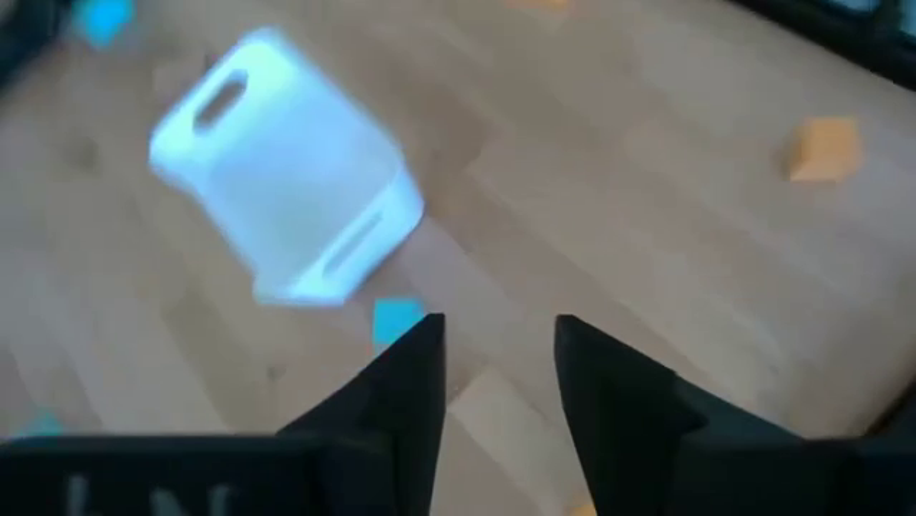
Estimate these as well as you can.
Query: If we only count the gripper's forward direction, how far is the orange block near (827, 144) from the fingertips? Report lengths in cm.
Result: 23.1
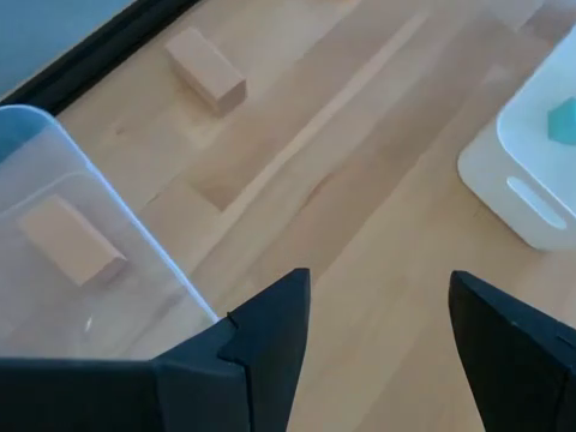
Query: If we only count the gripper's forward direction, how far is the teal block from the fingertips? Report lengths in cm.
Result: 28.0
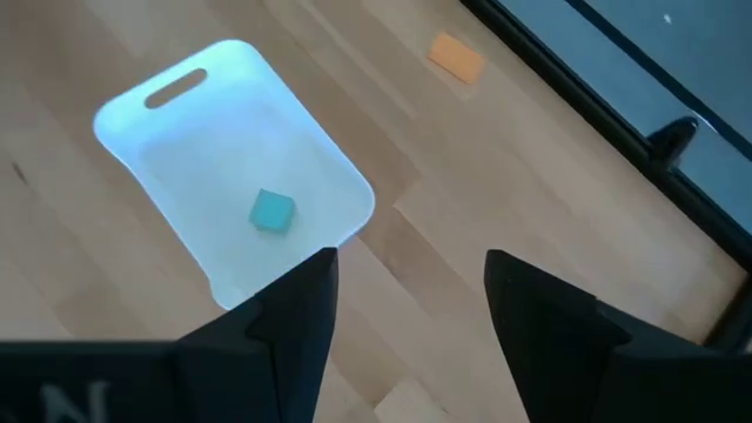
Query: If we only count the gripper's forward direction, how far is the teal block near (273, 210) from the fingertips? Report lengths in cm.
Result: 21.5
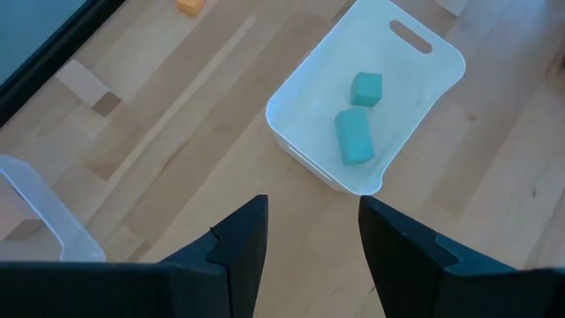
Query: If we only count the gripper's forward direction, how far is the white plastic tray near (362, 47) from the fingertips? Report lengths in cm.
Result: 31.4
